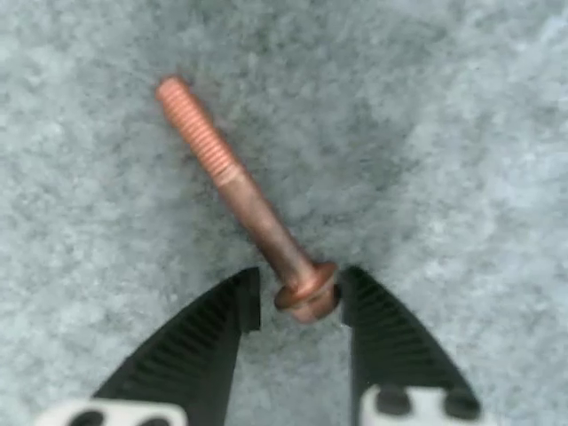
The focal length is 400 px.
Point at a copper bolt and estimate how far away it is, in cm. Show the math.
Location: (236, 191)
Endpoints: (195, 97), (323, 316)
Size in the image = √((323 − 195)² + (316 − 97)²) = 254 px
Physical size ≈ 6.9 cm
Depth = focal length × physical size / size in the image = 400 × 6.9 / 254 = 10.9 cm
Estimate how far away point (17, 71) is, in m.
0.11
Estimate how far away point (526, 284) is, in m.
0.13
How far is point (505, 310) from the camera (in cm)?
12.9
